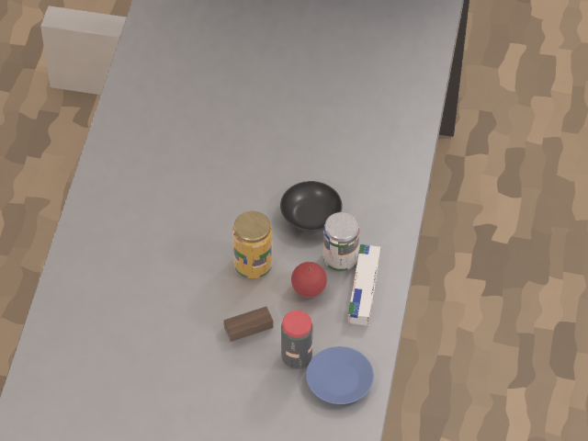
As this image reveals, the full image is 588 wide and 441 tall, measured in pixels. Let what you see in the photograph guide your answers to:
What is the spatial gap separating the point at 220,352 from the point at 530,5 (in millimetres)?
2058

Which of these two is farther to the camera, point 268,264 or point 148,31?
point 148,31

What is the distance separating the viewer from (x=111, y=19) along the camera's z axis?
207.30 inches

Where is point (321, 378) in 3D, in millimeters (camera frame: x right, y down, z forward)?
(60, 350, 4060)

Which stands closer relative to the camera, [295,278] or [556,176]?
[295,278]

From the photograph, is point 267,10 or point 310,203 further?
point 267,10

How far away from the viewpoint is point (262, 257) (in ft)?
13.649

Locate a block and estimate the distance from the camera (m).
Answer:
(248, 323), 4.113 m

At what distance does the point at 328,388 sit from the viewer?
13.271 ft

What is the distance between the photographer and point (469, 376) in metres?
4.879

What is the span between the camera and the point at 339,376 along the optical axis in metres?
4.063

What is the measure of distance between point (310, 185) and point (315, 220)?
0.294ft

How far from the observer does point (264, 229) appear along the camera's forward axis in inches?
162.11

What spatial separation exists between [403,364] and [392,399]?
0.372 ft

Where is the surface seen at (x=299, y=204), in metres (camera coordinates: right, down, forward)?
(0.014, -0.038, 4.347)

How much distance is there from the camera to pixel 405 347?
493.2cm

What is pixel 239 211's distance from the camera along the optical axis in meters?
4.339

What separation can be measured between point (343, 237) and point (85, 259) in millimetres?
609
